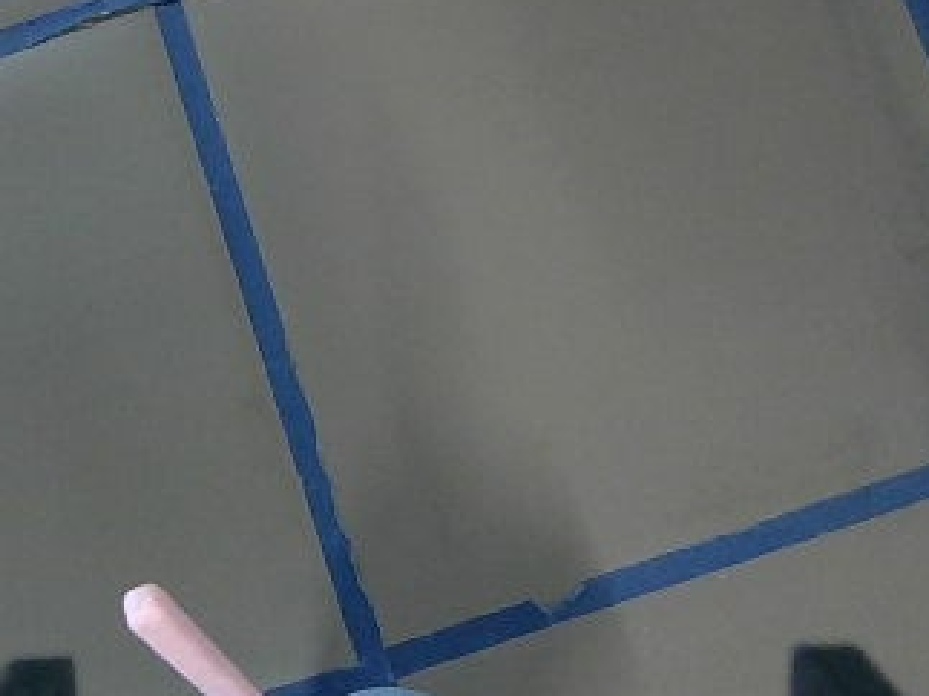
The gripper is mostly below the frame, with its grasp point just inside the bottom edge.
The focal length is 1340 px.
Operator: Would the tool's pointing direction hit within 2.7 cm of the pale-pink chopstick at pixel <159, 622>?
Robot: no
Operator: What's the approach-axis offset to the pale-pink chopstick at pixel <159, 622> from the fingertips? No need to be exact.
Robot: 9 cm
